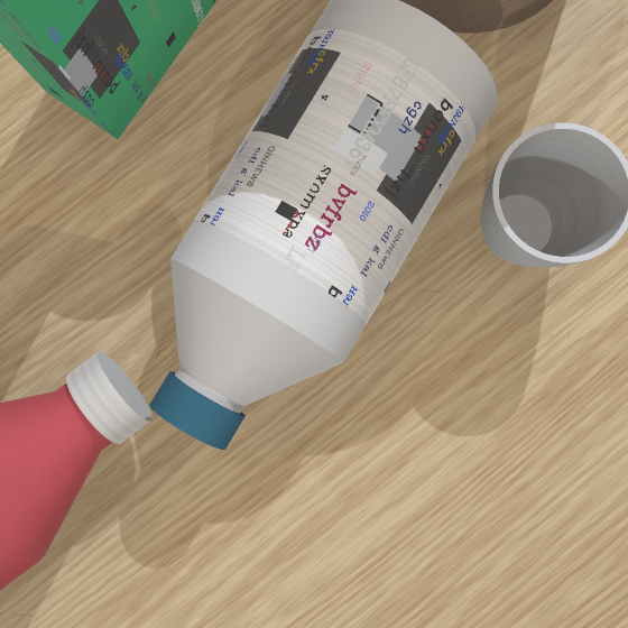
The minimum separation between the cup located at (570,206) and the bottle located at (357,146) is 0.011 metres.
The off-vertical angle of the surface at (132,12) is 0 degrees.
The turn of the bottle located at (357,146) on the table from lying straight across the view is 59 degrees.
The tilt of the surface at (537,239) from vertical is 90 degrees.
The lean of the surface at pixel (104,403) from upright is 80 degrees.
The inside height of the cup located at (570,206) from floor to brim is 0.054 metres.
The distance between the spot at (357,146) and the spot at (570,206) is 0.098 metres.
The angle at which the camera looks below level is 85 degrees.
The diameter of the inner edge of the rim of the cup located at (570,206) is 0.042 metres.
